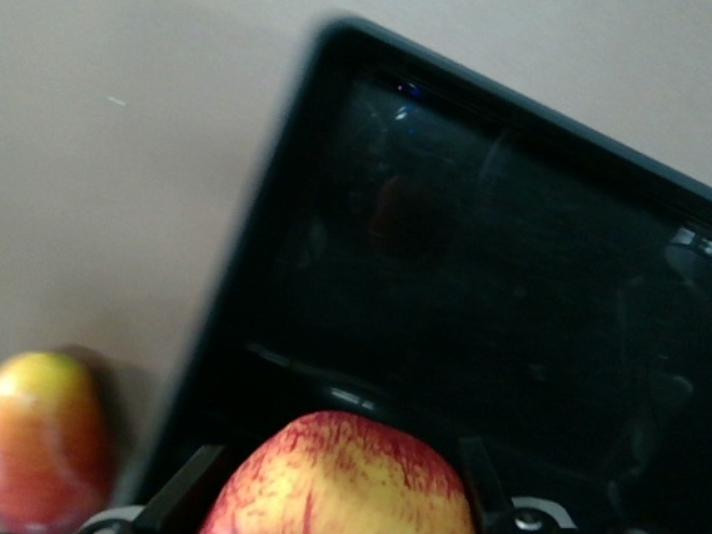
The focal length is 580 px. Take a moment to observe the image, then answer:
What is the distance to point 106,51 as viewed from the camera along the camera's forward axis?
28.3 cm

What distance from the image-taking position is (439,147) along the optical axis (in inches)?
10.93

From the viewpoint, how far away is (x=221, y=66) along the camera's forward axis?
279 millimetres

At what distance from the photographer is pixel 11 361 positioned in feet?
1.054

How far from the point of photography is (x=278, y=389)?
330 millimetres

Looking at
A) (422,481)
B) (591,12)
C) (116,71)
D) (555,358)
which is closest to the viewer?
(422,481)

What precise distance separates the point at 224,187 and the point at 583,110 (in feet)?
0.599

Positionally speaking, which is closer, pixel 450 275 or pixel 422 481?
pixel 422 481

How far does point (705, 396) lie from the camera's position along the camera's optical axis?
304 millimetres

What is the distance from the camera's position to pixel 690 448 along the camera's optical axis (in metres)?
0.316

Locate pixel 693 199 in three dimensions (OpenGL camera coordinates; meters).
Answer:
(0.133, 0.027, -0.220)

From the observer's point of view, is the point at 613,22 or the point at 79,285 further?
the point at 79,285

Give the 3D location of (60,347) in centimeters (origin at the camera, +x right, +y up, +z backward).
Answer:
(-17.3, -4.7, -34.3)

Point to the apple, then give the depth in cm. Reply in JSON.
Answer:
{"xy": [333, 516], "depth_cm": 11.6}

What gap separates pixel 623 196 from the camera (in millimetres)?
274

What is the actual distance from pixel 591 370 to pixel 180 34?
272mm

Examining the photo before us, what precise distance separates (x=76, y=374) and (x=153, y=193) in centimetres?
11.3

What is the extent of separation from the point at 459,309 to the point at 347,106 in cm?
11.9
